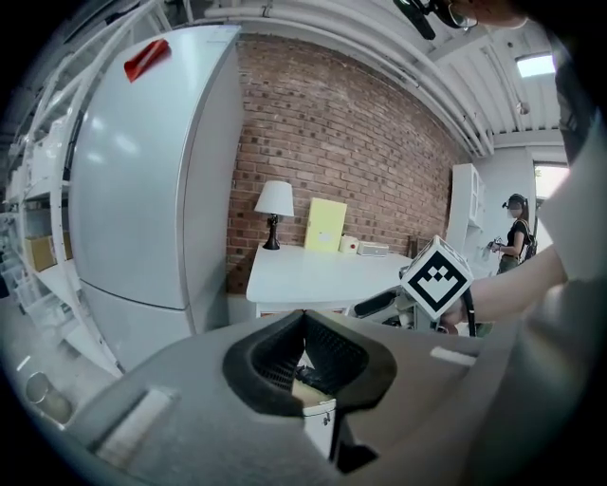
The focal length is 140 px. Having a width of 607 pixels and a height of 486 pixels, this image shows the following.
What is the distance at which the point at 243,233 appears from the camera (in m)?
0.84

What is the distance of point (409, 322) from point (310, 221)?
749 millimetres

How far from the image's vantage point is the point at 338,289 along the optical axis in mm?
437

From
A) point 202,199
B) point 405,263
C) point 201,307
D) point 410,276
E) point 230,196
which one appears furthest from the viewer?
point 405,263

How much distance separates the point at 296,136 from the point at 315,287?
88.6cm

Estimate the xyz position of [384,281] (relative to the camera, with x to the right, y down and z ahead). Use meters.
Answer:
(0.353, 0.171, 0.549)

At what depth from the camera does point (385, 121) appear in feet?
2.92

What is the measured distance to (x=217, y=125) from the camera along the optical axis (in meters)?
0.34

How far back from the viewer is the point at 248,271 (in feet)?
2.96

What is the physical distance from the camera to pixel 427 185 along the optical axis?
112.5 centimetres

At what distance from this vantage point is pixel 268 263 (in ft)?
1.86

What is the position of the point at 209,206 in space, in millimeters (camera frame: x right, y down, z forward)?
(-325, -122, 446)

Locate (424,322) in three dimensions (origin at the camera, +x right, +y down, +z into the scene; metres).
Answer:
(0.146, 0.097, 0.126)

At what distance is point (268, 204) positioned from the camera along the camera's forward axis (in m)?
0.67

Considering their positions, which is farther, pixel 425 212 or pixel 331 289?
pixel 425 212

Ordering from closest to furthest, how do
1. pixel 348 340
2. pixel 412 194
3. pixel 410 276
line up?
1. pixel 348 340
2. pixel 410 276
3. pixel 412 194

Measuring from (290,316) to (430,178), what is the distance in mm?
1830

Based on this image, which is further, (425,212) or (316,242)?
(425,212)

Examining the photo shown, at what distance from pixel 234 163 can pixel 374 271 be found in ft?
3.19

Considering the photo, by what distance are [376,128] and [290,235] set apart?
1.09m

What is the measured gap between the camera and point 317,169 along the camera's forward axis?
865mm

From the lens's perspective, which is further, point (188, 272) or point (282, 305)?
point (282, 305)

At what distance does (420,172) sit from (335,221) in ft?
3.63
